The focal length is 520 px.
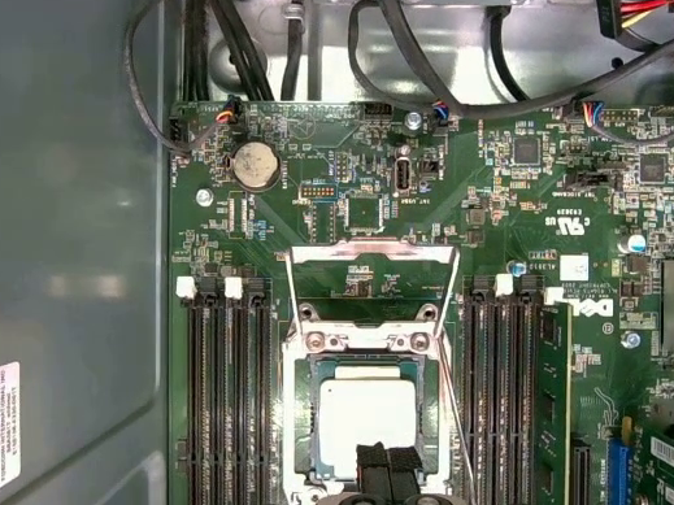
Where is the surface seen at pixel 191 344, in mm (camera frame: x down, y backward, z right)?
(41, -231, -65)

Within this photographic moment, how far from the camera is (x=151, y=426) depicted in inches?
8.63

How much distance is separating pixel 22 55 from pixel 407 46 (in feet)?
0.38

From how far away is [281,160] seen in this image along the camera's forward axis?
0.24 metres

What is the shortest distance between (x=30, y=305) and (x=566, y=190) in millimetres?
213

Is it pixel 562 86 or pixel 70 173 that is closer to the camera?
pixel 70 173

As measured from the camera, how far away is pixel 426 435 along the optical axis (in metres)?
0.23

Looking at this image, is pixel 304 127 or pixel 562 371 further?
pixel 304 127

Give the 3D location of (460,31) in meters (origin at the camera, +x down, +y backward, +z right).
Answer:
(-0.107, -0.248, 0.060)

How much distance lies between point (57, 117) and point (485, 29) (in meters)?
0.19

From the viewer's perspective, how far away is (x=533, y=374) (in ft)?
0.74

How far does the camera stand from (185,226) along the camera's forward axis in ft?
0.78

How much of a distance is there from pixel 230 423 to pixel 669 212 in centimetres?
22.3

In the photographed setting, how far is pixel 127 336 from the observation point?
0.658ft

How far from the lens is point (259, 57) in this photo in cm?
25.4

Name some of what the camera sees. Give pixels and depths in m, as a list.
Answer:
- cpu cover (374, 251): 0.232 m

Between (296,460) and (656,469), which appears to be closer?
(656,469)

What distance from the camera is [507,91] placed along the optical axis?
0.24m
